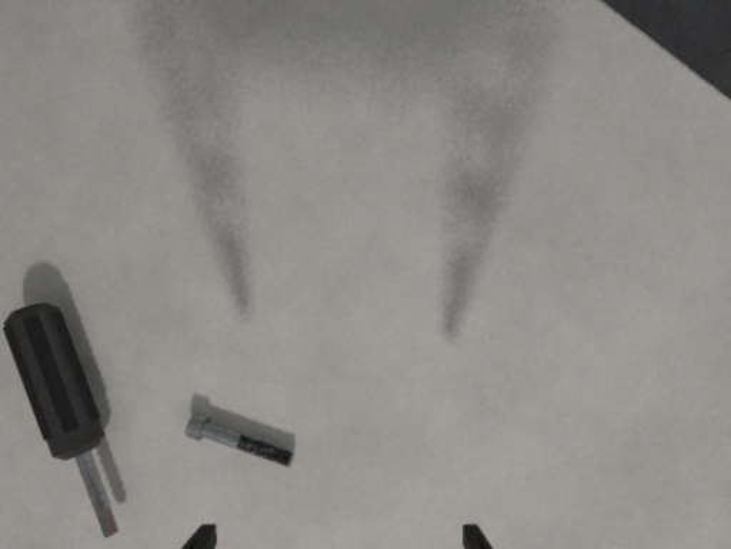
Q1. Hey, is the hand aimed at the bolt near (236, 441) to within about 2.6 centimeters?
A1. No

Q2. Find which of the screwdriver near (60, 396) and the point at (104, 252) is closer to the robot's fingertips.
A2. The screwdriver near (60, 396)

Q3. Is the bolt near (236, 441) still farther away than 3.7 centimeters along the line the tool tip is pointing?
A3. Yes

